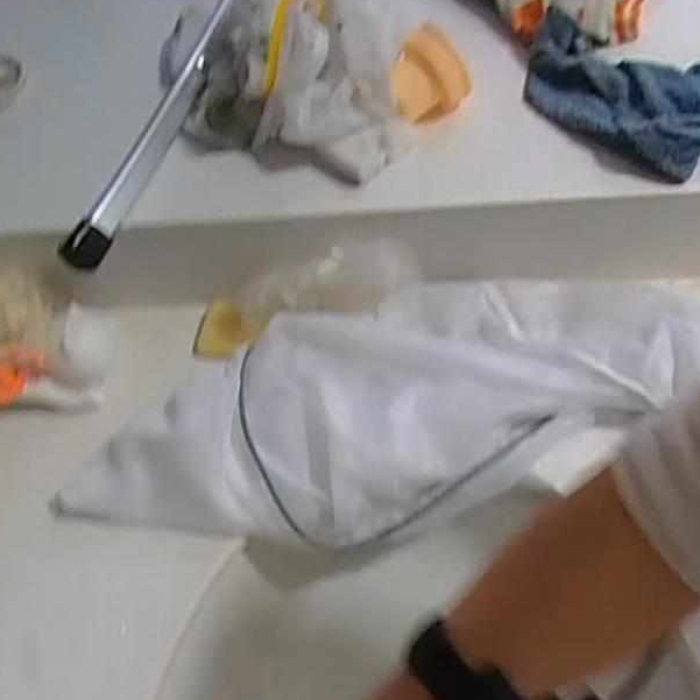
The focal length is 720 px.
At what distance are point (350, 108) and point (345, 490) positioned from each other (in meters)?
0.266

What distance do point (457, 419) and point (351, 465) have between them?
7.9 cm

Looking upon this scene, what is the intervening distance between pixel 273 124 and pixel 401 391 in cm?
21.5

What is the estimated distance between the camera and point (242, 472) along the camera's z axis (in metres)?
0.489

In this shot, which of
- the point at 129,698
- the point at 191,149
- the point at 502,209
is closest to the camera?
the point at 129,698

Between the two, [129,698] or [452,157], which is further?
[452,157]

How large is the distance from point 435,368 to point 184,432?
177mm

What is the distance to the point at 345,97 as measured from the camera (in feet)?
1.694

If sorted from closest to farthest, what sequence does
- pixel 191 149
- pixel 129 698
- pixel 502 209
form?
pixel 129 698 → pixel 502 209 → pixel 191 149

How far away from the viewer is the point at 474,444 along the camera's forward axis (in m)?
0.490

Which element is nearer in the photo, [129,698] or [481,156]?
[129,698]

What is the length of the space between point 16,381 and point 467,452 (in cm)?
32.8

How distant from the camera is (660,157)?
0.495 m

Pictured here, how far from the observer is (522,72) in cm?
57.9

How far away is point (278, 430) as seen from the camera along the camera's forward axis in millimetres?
497

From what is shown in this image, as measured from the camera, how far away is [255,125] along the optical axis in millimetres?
551

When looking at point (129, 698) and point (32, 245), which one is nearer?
point (129, 698)

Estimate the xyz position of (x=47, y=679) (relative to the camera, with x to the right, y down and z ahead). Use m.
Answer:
(-0.189, 0.207, 0.453)

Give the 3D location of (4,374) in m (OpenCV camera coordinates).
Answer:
(-0.247, 0.019, 0.538)

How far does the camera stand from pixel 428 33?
52.3 centimetres

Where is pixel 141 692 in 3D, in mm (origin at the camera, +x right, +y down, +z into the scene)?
(-132, 218, 454)

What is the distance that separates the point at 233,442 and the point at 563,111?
33.9 cm

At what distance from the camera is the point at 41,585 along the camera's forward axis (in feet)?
1.576
